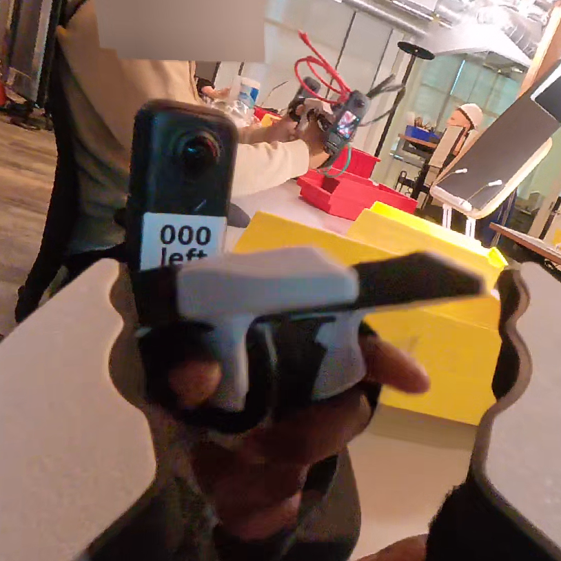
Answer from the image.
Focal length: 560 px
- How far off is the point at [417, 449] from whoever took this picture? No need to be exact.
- The camera is separated from the point at [417, 449] by 18 in.
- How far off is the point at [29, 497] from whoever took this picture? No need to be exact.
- The camera is separated from the point at [29, 497] by 3 in.
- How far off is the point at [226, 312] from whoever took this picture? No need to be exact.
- The camera is separated from the point at [226, 312] by 6 in.
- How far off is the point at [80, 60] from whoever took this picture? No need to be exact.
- The camera is separated from the point at [80, 60] by 39 in.
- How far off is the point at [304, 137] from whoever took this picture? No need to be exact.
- The camera is separated from the point at [304, 137] by 44 in.
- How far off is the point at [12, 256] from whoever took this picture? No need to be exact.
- The camera is separated from the point at [12, 256] by 94 in.
